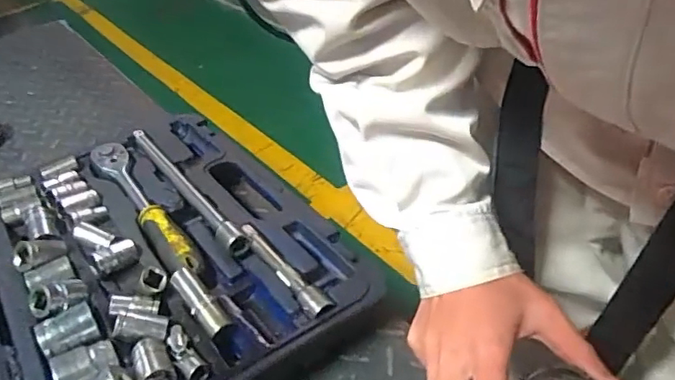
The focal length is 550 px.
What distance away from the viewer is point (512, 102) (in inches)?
17.34

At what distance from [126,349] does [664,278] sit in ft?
1.244

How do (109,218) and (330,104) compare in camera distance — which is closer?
(330,104)

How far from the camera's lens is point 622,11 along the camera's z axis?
20.3 cm

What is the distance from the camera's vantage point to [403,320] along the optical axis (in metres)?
0.473

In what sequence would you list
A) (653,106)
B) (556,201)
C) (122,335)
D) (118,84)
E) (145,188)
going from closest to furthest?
(653,106) → (122,335) → (556,201) → (145,188) → (118,84)

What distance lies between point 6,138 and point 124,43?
177.0cm

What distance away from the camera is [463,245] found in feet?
1.350

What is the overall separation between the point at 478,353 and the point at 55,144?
1.865ft

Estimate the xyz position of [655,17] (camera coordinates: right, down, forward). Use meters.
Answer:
(0.104, -0.058, 0.198)

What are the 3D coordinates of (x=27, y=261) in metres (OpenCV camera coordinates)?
(-0.263, 0.061, 0.436)

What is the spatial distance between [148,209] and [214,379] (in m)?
0.196

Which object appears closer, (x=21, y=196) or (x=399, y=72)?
(x=399, y=72)

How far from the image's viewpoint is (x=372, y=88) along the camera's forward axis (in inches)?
16.38

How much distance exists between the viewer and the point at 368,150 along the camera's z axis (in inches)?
17.03

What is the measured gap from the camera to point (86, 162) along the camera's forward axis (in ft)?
1.886

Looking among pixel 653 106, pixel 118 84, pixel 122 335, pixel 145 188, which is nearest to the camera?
pixel 653 106

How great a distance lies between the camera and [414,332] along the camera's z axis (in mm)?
415

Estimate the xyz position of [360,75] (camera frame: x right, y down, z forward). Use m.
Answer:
(0.016, -0.088, 0.423)

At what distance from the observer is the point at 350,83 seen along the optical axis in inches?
16.72

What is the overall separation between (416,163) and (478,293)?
0.335 ft

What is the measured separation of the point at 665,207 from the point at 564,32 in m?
0.235
